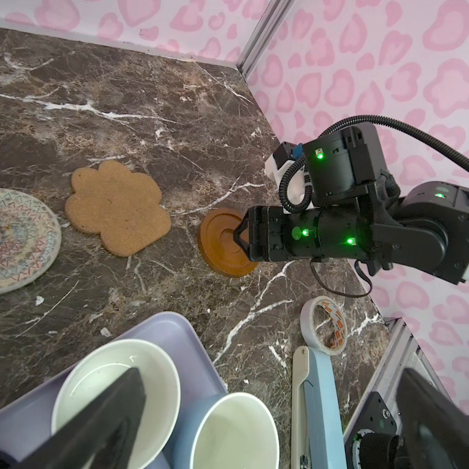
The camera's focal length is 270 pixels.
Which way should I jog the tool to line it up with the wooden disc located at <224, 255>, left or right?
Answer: left
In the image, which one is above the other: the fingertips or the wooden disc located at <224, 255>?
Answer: In the image, the wooden disc located at <224, 255> is above the fingertips.
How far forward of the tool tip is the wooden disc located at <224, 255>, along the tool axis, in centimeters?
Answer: 28.4 centimeters more.
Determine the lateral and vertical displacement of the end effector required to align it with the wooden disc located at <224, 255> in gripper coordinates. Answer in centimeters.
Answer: Move the gripper 6.3 centimeters to the left and 12.3 centimeters down.
